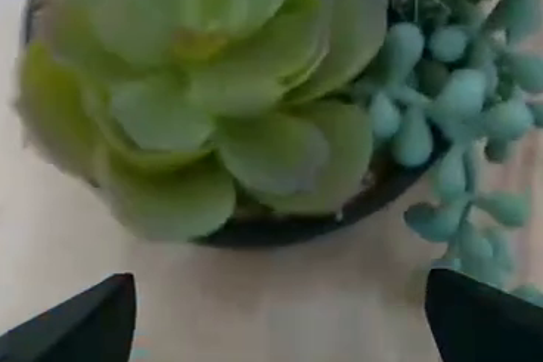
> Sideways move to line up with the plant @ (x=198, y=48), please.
1.8 centimeters left
